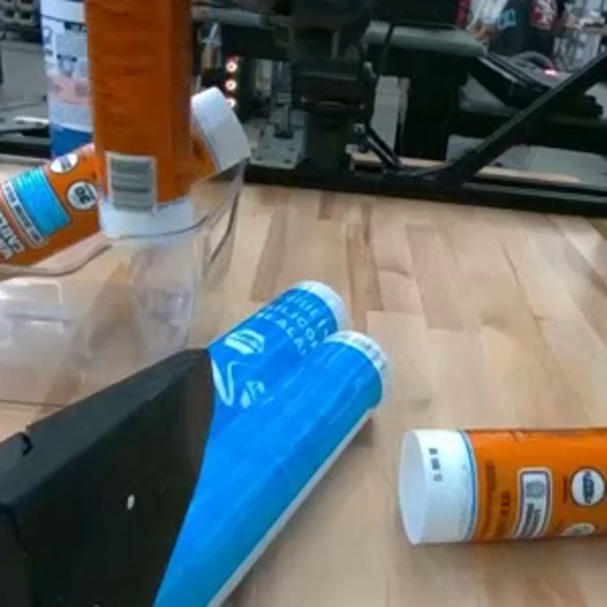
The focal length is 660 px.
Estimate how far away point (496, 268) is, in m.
0.580
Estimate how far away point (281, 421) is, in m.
0.291
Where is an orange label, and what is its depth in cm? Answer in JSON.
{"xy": [579, 482], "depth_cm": 28.2}
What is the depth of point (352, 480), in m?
0.322
